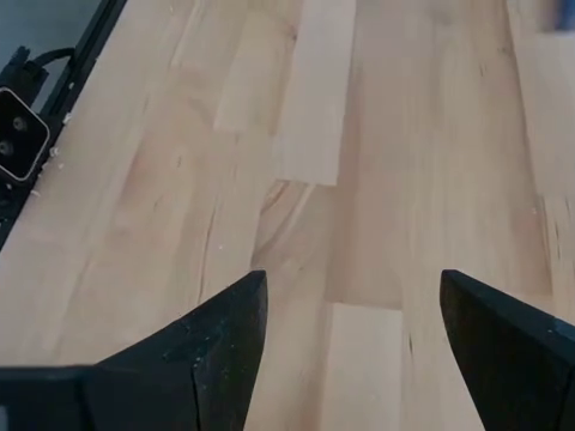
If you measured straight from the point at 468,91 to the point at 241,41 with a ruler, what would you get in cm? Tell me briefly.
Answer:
18.6 centimetres
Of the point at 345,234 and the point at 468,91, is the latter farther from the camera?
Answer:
yes
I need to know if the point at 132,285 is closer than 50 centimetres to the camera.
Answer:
yes
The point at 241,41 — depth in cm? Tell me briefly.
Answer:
About 31.7 centimetres.
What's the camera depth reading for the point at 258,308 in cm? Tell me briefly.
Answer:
It's roughly 9.2 centimetres from the lens.
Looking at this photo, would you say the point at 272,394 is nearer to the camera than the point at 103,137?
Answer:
yes
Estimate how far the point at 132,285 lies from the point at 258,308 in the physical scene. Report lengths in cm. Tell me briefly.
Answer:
It comes to 16.3 centimetres.
